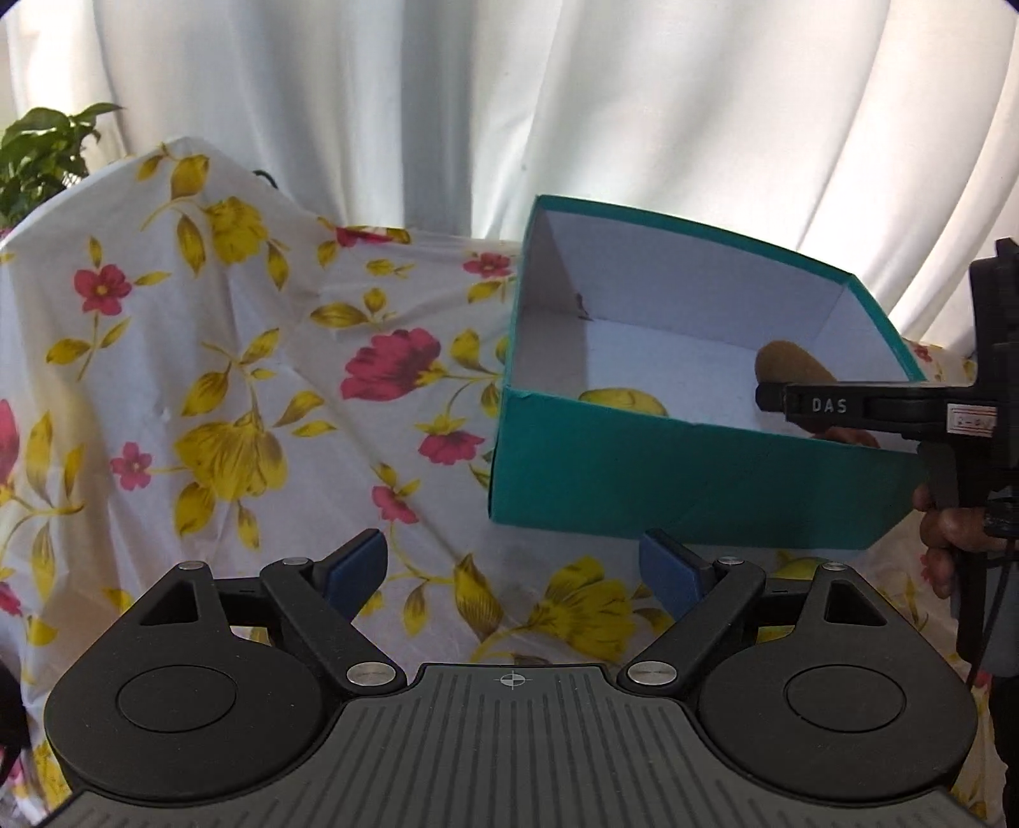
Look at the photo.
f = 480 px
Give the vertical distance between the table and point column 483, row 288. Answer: about 0 inches
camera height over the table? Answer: about 10 inches
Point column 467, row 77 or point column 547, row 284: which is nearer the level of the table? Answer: point column 547, row 284
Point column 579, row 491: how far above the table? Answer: about 2 inches
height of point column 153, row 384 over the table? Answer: about 2 inches
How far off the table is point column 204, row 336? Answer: about 2 inches
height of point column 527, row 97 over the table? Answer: about 6 inches
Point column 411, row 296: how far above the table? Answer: about 0 inches
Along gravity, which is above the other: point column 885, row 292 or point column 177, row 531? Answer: point column 885, row 292
